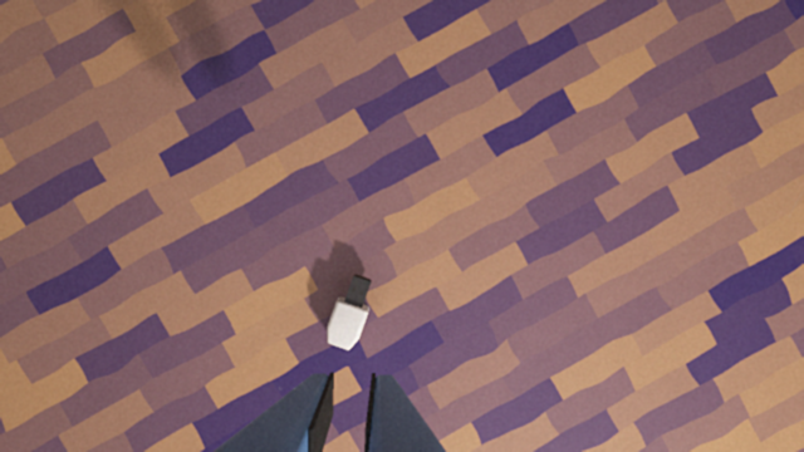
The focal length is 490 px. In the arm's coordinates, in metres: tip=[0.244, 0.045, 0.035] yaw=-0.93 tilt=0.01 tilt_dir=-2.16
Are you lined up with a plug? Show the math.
Plug: at (349, 314)
Where the gripper would land: (364, 336)
Error right in the image ≈ -0.006 m
Error up in the image ≈ 0.012 m
Image right, in the arm's axes = (cos(yaw), sin(yaw)) = (cos(-0.93), sin(-0.93)) = (0.598, -0.802)
Image up, in the arm's axes = (-sin(yaw), cos(yaw)) = (0.802, 0.598)
Move = error right × image right + error up × image up = -0.006 × (0.598, -0.802) + 0.012 × (0.802, 0.598) = (0.006, 0.012) m
Target = tip + move = (0.244, 0.045) + (0.006, 0.012) = (0.250, 0.057) m
Length of the move = √(0.006² + 0.012²) = 0.013 m
Lined up (within 0.02 m)? 0.013 < 0.02, so yes
